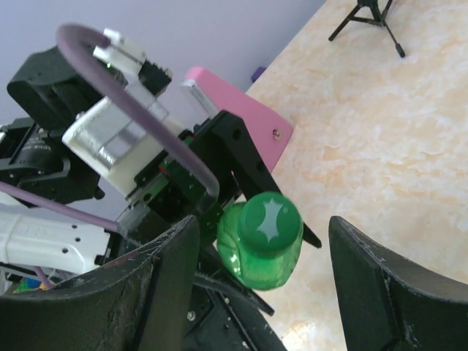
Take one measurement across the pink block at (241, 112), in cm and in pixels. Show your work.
Actual size: about 20.3 cm
Edges: (193, 68), (283, 150)
Apparent size = sqrt((283 - 193)^2 + (150 - 68)^2) = 122 px
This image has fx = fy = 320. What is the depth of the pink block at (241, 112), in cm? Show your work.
Depth = focal length * actual size / apparent size = 320 * 20.3 / 122 = 53.2 cm
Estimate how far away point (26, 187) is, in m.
0.267
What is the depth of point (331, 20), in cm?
69.6
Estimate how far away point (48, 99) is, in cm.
21.4
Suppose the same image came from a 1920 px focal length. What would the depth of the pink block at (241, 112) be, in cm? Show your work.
Depth = focal length * actual size / apparent size = 1920 * 20.3 / 122 = 319.5 cm
